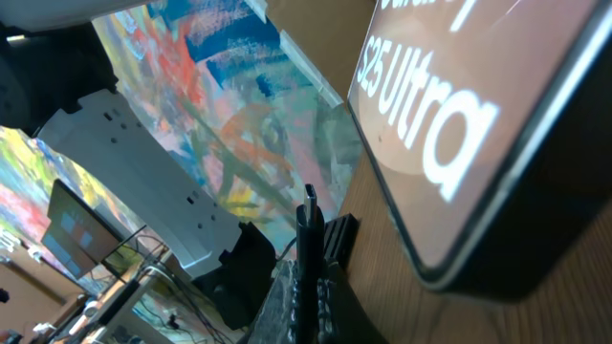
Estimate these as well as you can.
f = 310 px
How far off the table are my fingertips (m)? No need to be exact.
~0.21 metres
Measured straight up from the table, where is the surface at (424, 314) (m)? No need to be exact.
~0.00 metres
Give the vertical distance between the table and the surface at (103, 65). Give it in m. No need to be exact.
~0.37 metres
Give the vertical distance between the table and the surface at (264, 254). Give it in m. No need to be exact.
~0.12 metres
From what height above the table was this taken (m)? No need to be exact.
~0.26 metres
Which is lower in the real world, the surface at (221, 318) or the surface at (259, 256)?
the surface at (221, 318)
